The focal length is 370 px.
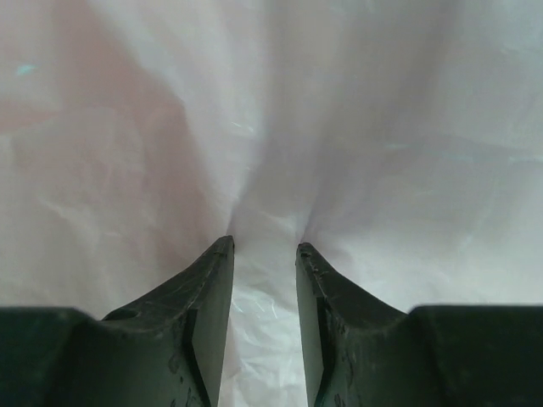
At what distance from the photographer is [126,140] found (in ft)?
0.502

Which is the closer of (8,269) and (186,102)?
(186,102)

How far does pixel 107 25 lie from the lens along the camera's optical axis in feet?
0.435

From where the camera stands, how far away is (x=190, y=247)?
16.9 cm

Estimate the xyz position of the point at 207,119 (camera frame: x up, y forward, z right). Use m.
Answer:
(0.033, 0.144, -0.025)

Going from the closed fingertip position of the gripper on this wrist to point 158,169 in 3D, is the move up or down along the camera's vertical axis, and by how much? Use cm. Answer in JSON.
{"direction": "up", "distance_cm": 3.2}

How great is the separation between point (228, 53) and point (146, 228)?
8.8cm

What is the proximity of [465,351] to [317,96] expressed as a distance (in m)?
0.104

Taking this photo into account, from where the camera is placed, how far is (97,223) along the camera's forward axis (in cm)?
17.2

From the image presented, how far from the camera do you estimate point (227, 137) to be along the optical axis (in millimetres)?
145

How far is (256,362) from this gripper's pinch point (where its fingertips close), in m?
0.065

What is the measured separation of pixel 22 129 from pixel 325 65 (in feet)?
0.437

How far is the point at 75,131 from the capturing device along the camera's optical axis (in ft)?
0.504

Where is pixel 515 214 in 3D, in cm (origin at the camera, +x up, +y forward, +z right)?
(-0.4, 12.4, 8.3)

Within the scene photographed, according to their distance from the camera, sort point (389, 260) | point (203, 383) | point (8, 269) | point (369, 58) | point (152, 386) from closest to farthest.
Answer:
point (152, 386) < point (203, 383) < point (369, 58) < point (389, 260) < point (8, 269)

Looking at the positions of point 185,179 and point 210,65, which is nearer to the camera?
point 210,65

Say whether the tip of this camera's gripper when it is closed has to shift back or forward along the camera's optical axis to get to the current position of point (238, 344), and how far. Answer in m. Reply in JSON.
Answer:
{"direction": "forward", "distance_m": 0.025}

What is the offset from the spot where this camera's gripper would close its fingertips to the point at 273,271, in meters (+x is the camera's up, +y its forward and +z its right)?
(-0.014, 0.017, 0.004)

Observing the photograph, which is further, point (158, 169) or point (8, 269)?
point (8, 269)

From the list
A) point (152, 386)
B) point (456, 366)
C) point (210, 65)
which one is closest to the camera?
point (456, 366)

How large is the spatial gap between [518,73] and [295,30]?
2.50 inches

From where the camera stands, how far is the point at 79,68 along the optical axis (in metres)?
0.144

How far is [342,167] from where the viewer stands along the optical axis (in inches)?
5.42

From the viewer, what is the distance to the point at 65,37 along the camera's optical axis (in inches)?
5.47

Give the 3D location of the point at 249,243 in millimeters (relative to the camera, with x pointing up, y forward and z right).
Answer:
(-18, 164, -10)

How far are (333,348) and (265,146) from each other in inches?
3.63

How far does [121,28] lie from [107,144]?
0.047 m
